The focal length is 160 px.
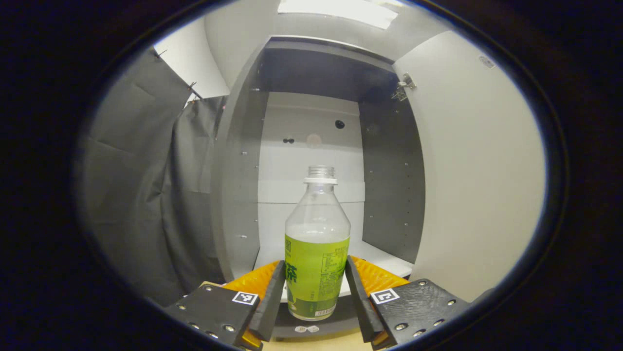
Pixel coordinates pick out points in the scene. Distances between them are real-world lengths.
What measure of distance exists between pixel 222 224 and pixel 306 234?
0.111m

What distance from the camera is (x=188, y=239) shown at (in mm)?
583

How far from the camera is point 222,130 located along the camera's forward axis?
16.5cm

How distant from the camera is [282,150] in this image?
49.2 cm

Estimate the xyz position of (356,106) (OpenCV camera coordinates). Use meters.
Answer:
(0.196, -0.348, 0.584)

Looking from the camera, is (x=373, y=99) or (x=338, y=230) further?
(x=373, y=99)

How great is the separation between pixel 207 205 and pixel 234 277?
0.695 meters

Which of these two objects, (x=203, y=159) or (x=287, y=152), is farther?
(x=203, y=159)

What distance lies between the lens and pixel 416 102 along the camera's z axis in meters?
0.259

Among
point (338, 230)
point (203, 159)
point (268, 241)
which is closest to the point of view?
point (338, 230)

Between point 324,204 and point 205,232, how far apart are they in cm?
82.1

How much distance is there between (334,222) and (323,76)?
0.493m

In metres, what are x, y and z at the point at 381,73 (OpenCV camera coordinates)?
(0.212, -0.353, 0.325)

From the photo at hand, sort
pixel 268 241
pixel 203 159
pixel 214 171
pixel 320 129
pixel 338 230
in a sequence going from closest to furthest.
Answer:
pixel 338 230
pixel 214 171
pixel 268 241
pixel 320 129
pixel 203 159

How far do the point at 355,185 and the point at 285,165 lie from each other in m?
0.254

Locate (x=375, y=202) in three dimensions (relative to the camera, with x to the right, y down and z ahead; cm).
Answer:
(21.1, 9.5, 46.1)

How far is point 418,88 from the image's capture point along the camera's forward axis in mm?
238

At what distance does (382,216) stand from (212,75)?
7.867 ft

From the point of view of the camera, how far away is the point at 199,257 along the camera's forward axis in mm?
576

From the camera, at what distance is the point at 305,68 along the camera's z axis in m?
0.353

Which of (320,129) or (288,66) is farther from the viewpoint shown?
(320,129)

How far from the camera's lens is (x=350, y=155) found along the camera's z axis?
0.545 meters

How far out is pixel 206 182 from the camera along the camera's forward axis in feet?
2.364
